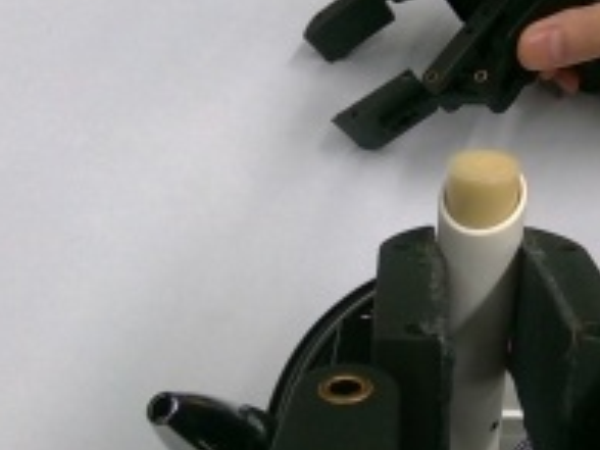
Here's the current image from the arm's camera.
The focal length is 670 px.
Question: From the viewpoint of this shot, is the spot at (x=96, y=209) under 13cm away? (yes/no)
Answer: No

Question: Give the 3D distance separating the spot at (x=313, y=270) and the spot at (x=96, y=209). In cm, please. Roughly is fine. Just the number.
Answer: 9

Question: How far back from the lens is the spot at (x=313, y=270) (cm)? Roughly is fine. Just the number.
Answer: 26

